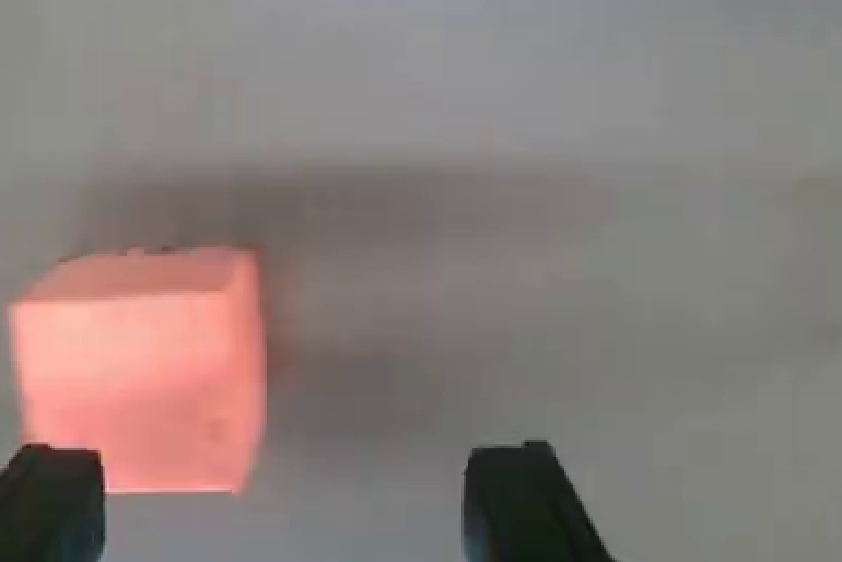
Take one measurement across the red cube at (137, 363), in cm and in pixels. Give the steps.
Physical size ≈ 7.8 cm
Edge pixels: (137, 250), (137, 493)
Apparent size = 493 - 250 = 243 px
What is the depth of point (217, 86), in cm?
28.5
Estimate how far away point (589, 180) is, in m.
0.286
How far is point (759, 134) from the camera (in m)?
0.282
